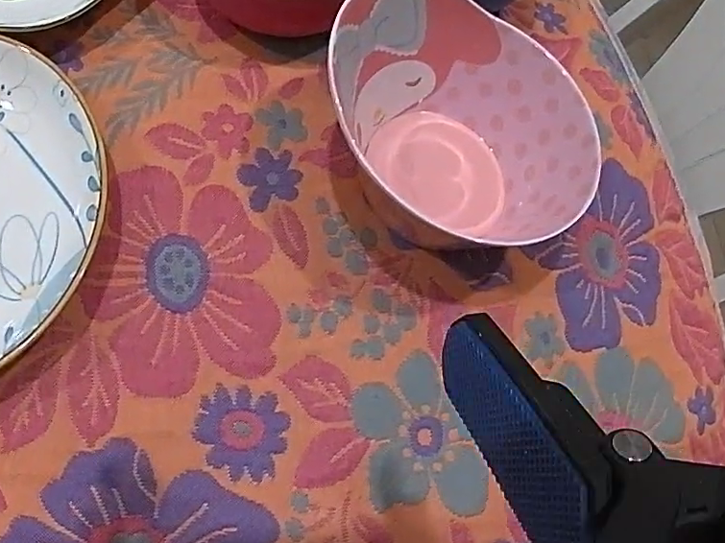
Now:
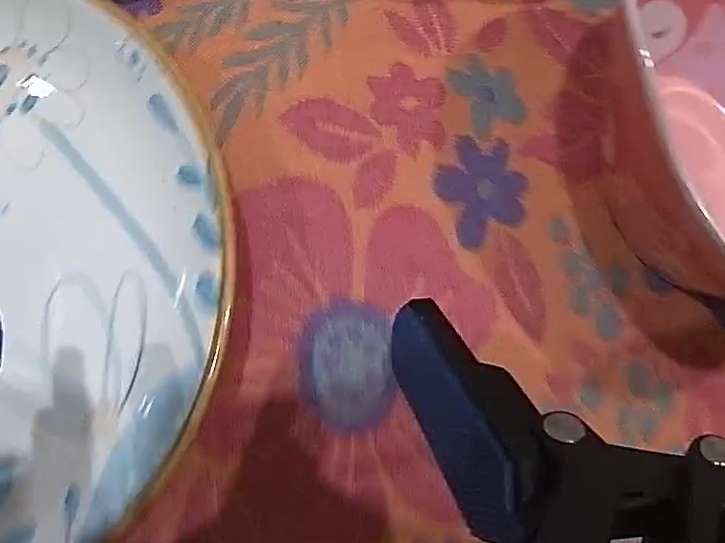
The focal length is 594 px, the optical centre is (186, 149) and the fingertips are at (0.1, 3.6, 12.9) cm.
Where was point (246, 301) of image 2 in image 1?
[115, 233]
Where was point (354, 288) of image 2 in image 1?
[181, 229]
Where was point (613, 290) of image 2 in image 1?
[362, 243]
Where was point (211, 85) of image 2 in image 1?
[105, 115]
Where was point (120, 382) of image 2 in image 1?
[41, 271]
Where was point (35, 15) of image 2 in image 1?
[5, 66]
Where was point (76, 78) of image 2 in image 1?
[28, 105]
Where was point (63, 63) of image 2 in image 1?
[21, 96]
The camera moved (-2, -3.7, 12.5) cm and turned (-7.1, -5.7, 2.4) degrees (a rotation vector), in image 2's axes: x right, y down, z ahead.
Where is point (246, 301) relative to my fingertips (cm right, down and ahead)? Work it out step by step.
Match in image 1: (115, 233)
Lens distortion: small
Corrected for the turn = (115, 233) rotated by (7.1, 5.7, -2.4) degrees = (177, 160)
Disparity in y = 160 − 301 = -141 px
Pixels from centre = 160 − 149 = 11 px
Depth = (focal length × move down − pixels from centre × move ahead) / disparity = (594 × (-3.7) − 11 × 12.5) / (-141) = (-2197.8 − 137.5) / (-141) = -2335.3 / (-141) = 16.6 cm
Right of the camera ≈ 1.7 cm
Down from the camera ≈ 4.4 cm
From the fingertips = (right, down, depth) − fingertips = (1.7, 4.4, 16.6) − (0.1, 3.6, 12.9) = (1.6, 0.8, 3.7) cm
Between the fingers? no
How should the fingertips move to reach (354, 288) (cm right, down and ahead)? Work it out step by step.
Match in image 1: (181, 229)
Lens distortion: small
Corrected for the turn = (181, 229) rotated by (7.1, 5.7, -2.4) degrees = (242, 154)
Disparity in y = 154 − 288 = -134 px
Pixels from centre = 154 − 149 = 5 px
Depth = (focal length × move down − pixels from centre × move ahead) / disparity = (594 × (-3.7) − 5 × 12.5) / (-134) = (-2197.8 − 62.5) / (-134) = -2260.3 / (-134) = 16.9 cm
Right of the camera ≈ 5.0 cm
Down from the camera ≈ 4.1 cm
From the fingertips = (right, down, depth) − fingertips = (5.0, 4.1, 16.9) − (0.1, 3.6, 12.9) = (4.9, 0.5, 4.0) cm
Between the fingers? no
